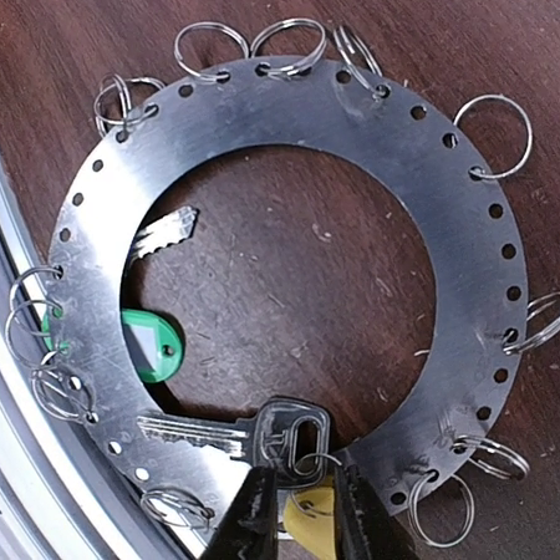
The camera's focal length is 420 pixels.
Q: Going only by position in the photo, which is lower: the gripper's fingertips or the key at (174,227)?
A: the gripper's fingertips
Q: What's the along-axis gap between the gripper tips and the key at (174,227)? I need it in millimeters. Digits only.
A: 47
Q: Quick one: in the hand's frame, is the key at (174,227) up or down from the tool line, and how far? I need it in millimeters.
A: up 49
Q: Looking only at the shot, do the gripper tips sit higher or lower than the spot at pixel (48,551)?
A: higher
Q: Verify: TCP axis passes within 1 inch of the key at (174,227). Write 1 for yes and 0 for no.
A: 0
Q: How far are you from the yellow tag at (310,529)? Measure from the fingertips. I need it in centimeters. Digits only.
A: 1.6
